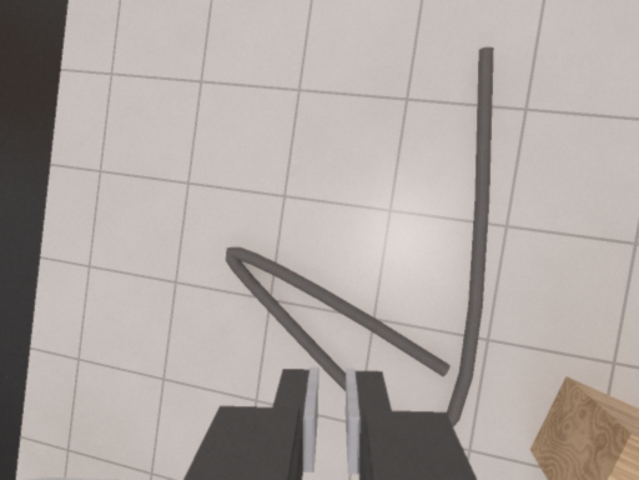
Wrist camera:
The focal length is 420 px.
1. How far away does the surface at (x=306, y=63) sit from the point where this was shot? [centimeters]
approximately 19.8 cm
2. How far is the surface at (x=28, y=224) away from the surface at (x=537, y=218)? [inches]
approximately 55.4 in
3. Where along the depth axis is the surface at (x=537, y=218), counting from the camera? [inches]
approximately 7.1 in
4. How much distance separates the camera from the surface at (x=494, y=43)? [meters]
approximately 0.182 m
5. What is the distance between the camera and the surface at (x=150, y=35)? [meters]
approximately 0.213 m
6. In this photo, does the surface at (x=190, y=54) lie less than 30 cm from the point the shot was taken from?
yes
